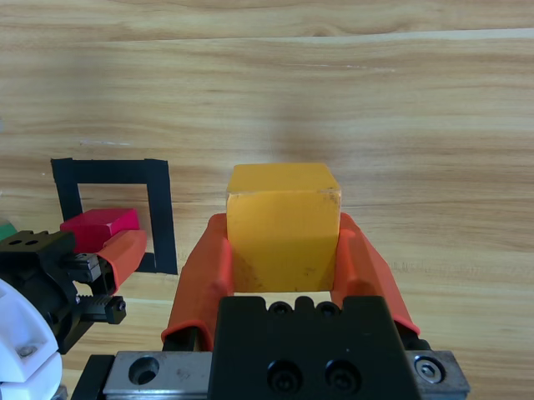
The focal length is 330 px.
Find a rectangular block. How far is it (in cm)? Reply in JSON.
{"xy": [282, 206], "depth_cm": 11.7}
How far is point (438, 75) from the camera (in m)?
0.222
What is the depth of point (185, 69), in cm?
23.8
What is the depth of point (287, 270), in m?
0.127
